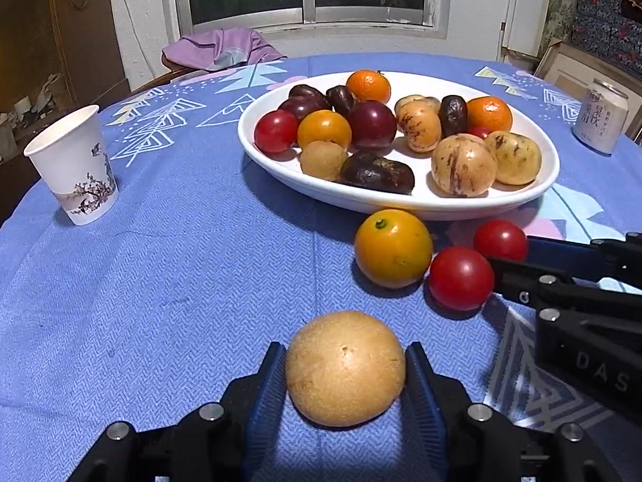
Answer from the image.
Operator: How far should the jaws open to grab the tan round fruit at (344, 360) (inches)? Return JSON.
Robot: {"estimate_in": 1.7}
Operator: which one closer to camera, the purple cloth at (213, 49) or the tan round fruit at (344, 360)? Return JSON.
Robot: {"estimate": "tan round fruit"}
